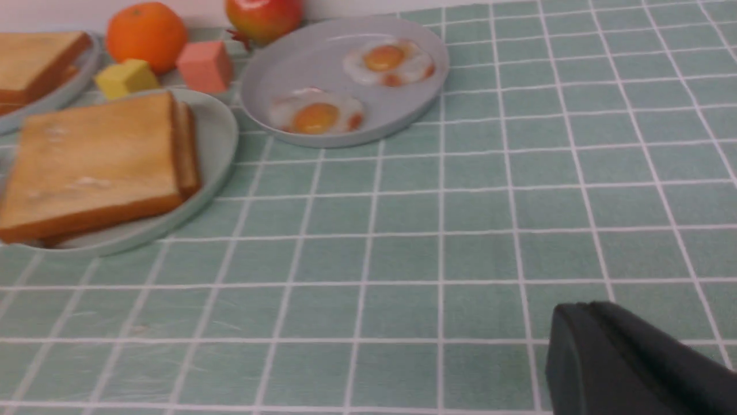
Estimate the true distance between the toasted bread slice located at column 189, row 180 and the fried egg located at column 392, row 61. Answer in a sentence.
In the real scene, the toasted bread slice located at column 189, row 180 and the fried egg located at column 392, row 61 are separated by 218 millimeters, point to point.
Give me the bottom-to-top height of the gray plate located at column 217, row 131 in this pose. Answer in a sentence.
The gray plate located at column 217, row 131 rises 20 millimeters from the table.
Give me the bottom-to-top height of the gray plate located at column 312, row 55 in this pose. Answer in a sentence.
The gray plate located at column 312, row 55 rises 16 millimeters from the table.
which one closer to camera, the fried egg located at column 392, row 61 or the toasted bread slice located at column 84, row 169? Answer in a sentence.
Of the fried egg located at column 392, row 61 and the toasted bread slice located at column 84, row 169, the shallower in depth is the toasted bread slice.
